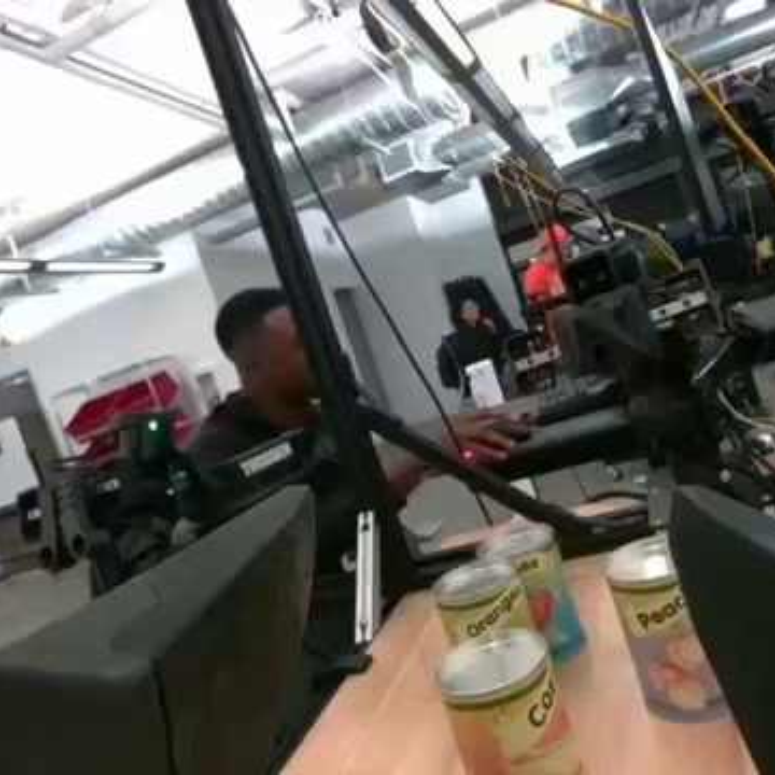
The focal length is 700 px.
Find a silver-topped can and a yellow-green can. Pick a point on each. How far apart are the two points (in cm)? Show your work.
Silver-topped can: at (524, 545), depth ≈ 56.3 cm
Yellow-green can: at (481, 595), depth ≈ 49.5 cm
Difference across the image ≈ 4.4 cm
Depth difference = 56.3 − 49.5 = 6.8 cm
Straight-line distance = √(difference across the image² + depth difference²) = √(4.4² + 6.8²) = 8.1 cm
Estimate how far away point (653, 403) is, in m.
0.699
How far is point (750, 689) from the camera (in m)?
0.085
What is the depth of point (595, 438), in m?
1.111
